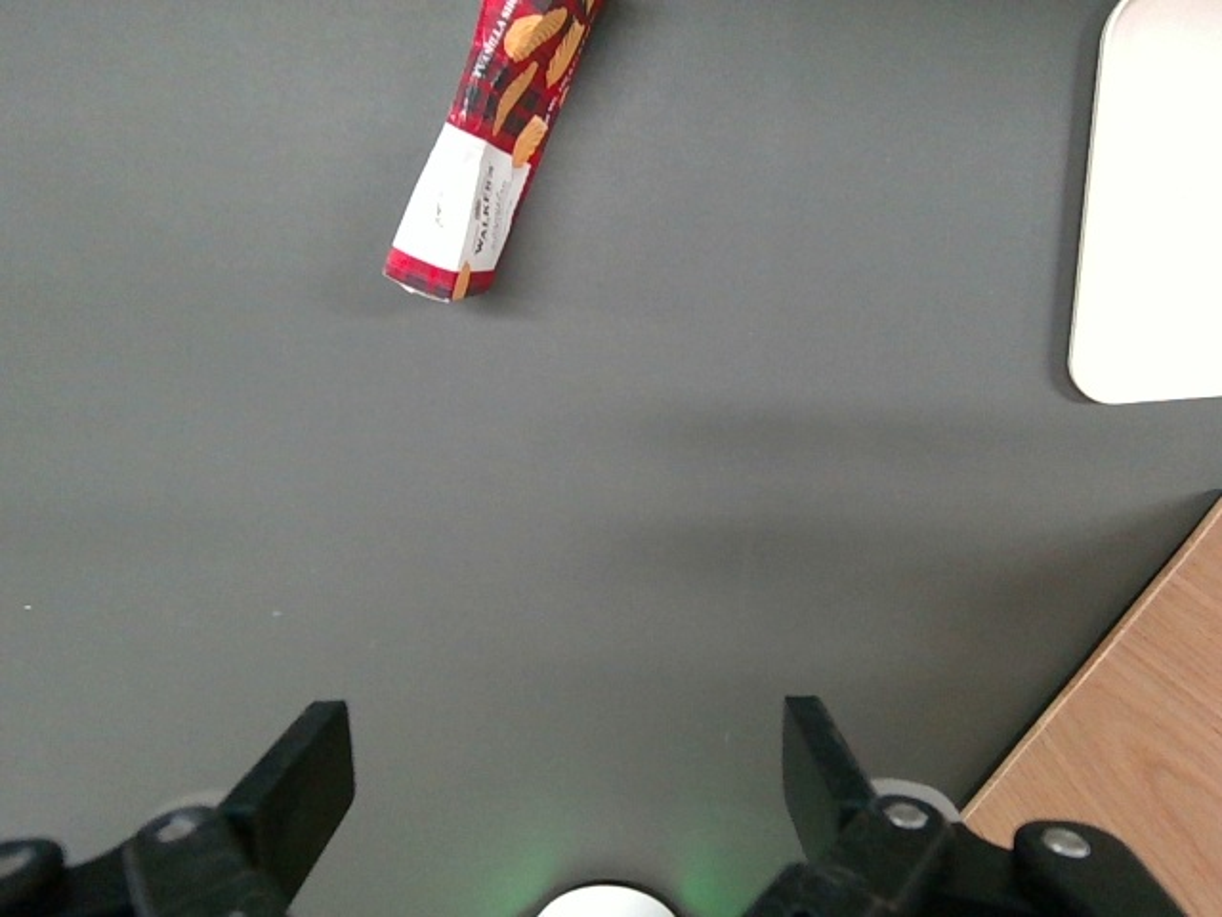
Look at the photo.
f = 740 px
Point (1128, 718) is 8 centimeters above the tabletop.
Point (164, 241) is 0 centimeters above the tabletop.
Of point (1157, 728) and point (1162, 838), point (1157, 728) is lower.
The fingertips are 39 centimeters off the tabletop.
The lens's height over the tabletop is 53 centimeters.
